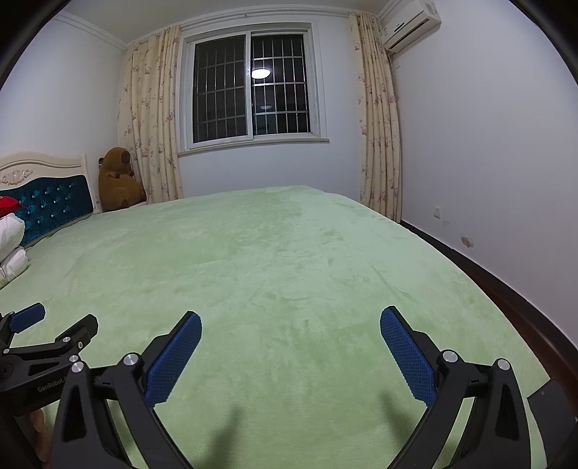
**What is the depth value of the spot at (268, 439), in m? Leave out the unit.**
0.10

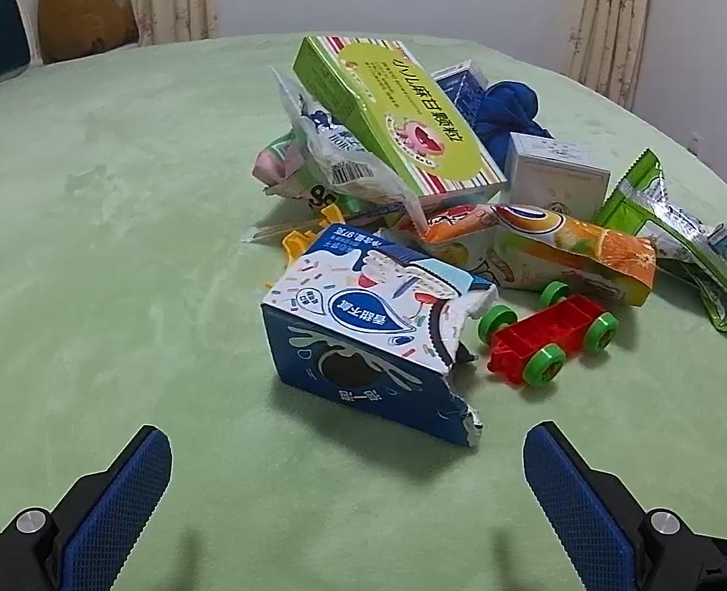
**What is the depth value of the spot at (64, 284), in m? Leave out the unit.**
0.21

